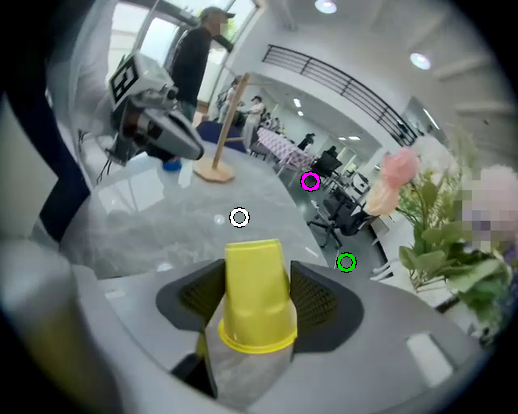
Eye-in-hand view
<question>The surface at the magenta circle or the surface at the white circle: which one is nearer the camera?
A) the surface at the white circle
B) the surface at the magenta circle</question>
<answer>A)</answer>
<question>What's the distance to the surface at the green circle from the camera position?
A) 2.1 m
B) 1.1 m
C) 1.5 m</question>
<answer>C)</answer>
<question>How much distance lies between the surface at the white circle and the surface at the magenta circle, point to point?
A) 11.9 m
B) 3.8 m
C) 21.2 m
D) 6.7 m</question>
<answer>B)</answer>
